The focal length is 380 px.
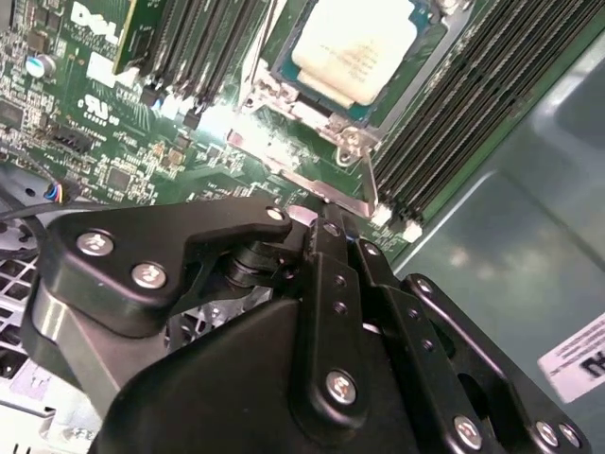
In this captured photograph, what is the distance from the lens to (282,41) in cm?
16.5

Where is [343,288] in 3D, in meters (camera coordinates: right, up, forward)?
(0.011, -0.016, 0.095)

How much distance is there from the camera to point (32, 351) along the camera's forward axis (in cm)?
8.0

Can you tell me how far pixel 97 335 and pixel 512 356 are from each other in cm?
13.5

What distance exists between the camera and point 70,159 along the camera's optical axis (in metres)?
0.203

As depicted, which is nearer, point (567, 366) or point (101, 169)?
point (567, 366)

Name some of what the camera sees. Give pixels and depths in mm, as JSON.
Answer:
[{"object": "cpu", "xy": [355, 48], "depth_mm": 162}]

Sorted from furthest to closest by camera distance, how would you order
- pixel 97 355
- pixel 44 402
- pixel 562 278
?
pixel 44 402 > pixel 562 278 > pixel 97 355

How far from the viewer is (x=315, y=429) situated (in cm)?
6.1

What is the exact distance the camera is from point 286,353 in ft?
0.251

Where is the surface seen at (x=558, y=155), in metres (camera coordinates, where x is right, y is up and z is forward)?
(0.109, 0.029, 0.158)

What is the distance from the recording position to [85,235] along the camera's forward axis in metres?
0.073

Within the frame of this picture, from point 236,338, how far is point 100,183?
0.176m

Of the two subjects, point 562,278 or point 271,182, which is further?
point 271,182

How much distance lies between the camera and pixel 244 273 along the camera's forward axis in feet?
0.367

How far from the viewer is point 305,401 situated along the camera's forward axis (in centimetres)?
6.2

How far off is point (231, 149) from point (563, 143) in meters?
0.155

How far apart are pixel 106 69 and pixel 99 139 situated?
37mm
